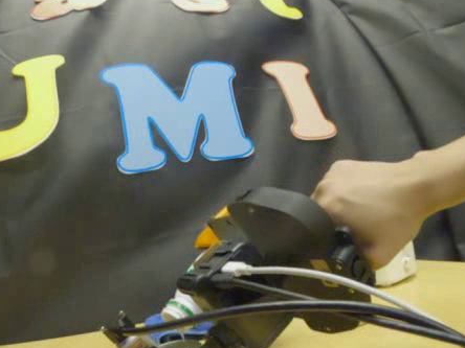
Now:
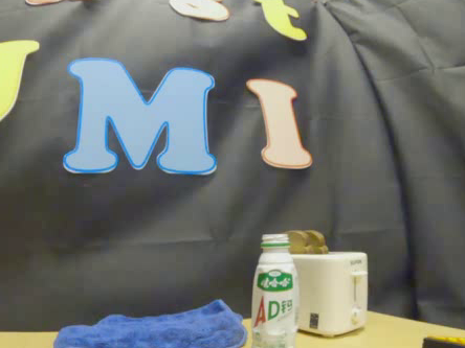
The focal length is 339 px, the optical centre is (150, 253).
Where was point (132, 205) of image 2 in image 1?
[186, 195]
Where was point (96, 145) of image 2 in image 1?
[144, 145]
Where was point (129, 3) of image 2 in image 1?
[134, 6]
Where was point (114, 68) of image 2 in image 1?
[142, 71]
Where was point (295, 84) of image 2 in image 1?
[305, 61]
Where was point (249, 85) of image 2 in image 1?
[265, 68]
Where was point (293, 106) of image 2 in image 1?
[308, 81]
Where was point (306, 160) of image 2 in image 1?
[331, 130]
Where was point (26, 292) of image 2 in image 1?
[107, 290]
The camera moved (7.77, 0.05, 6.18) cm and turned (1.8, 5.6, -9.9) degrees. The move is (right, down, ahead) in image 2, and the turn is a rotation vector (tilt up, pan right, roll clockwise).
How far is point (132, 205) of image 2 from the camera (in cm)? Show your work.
In image 1: (186, 195)
Lens distortion: too large to triangulate
Estimated depth: about 74.4 cm
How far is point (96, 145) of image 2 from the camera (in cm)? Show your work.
In image 1: (144, 145)
Lens distortion: too large to triangulate
Estimated depth: about 71.4 cm
